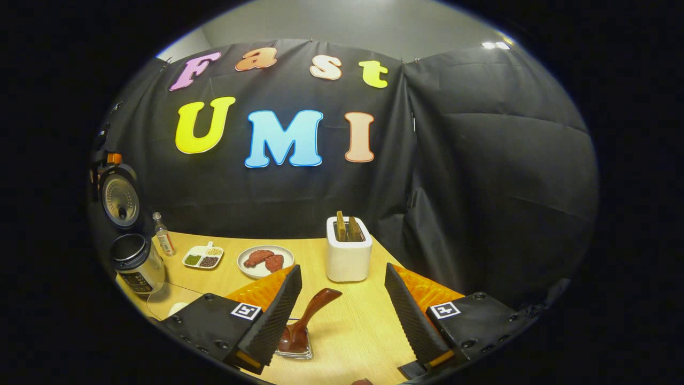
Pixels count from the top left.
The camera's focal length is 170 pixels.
<question>Depth to the wooden spoon at <315, 307>, please. [inches]</question>
<answer>7.8</answer>
<question>Planning a pinch grasp: is the white toaster at <348, 258> narrower than the 11 in finger gap? Write 1 for yes and 0 for no.</question>
<answer>1</answer>
<question>Depth to the white toaster at <348, 258>, please. [inches]</question>
<answer>16.3</answer>
